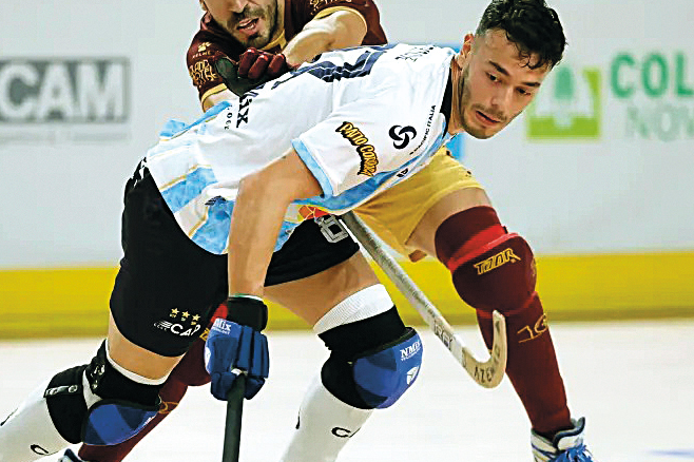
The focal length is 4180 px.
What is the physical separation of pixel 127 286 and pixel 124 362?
14 centimetres

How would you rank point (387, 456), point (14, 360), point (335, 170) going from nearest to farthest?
point (335, 170) < point (387, 456) < point (14, 360)

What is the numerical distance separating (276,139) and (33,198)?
28.9ft

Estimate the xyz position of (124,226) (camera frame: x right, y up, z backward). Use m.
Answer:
(-0.43, 0.01, -8.04)

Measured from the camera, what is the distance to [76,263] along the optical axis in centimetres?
1640

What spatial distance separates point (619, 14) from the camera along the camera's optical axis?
17.3 m

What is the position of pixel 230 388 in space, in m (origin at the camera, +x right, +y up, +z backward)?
(-0.19, -0.25, -6.75)

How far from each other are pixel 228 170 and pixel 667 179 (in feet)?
33.1

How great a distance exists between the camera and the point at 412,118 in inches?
282

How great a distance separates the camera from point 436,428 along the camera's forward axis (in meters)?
12.2

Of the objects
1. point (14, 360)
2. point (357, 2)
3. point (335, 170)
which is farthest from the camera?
point (14, 360)

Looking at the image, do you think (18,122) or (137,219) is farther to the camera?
(18,122)

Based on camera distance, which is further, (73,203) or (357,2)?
(73,203)

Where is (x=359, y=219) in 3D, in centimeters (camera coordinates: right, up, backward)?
(2, 2, -818)

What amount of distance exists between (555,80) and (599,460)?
6161 millimetres

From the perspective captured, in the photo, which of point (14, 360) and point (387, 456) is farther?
point (14, 360)

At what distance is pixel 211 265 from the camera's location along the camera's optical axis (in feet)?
25.5

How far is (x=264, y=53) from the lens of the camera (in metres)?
8.24

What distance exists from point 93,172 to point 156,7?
2.33ft

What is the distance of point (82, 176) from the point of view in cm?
1620

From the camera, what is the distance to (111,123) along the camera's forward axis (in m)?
16.2

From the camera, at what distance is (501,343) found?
7.50 meters

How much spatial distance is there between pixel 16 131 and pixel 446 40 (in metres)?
1.92
